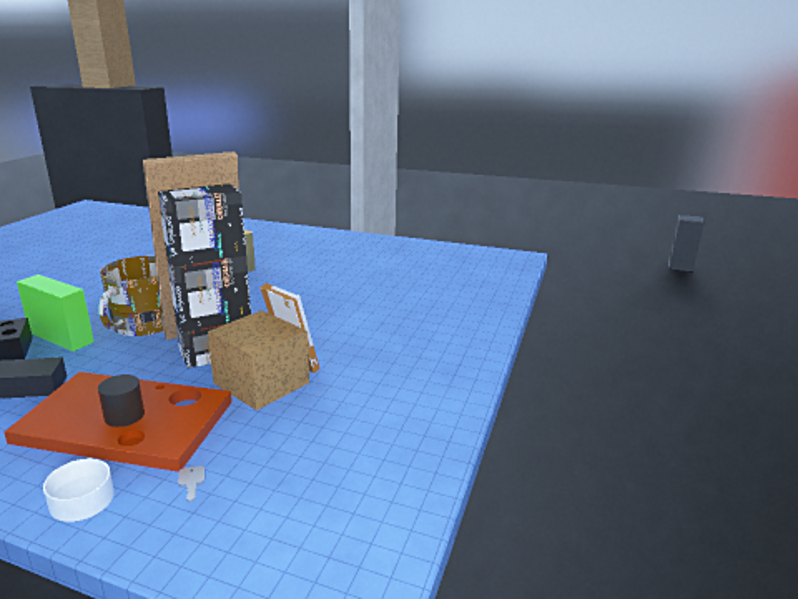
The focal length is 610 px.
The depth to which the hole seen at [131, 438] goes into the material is 0.9 centimeters.
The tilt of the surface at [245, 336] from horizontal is 0 degrees.
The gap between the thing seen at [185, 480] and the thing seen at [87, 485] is 5.8 centimeters.
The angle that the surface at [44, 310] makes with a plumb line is 0 degrees.
